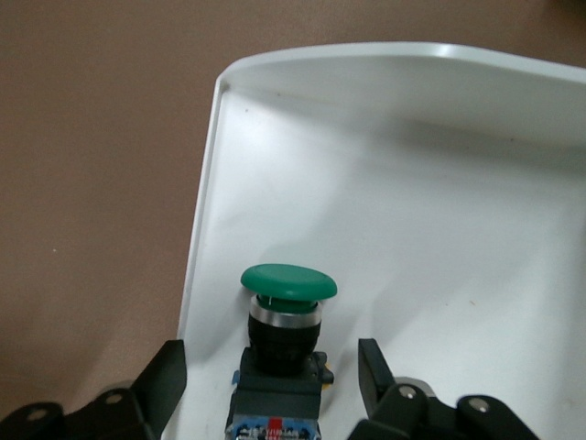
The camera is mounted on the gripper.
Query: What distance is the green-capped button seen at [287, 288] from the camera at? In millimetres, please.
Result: 128 mm.
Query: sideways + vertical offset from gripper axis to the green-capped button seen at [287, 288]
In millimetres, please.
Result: Right: 8 mm, up: 40 mm.
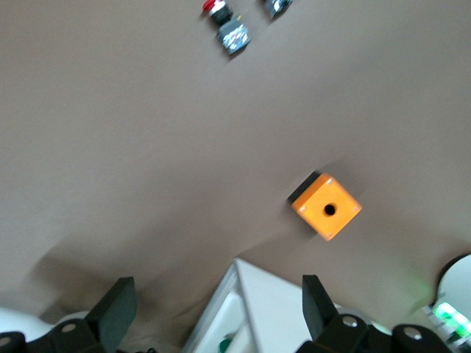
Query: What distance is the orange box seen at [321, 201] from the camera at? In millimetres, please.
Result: 438 mm.
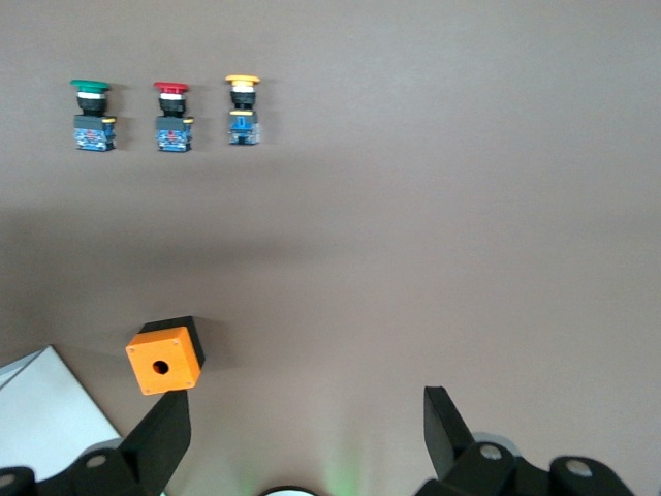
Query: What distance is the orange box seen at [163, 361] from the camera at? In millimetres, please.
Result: 522 mm.
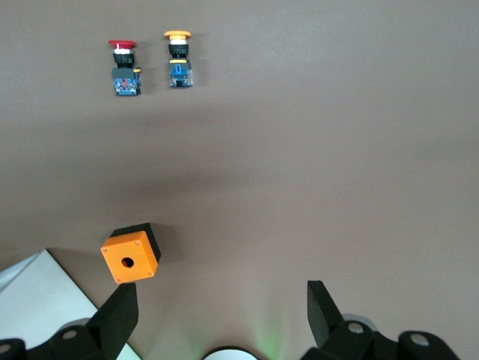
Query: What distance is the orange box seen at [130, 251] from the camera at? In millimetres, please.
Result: 494 mm.
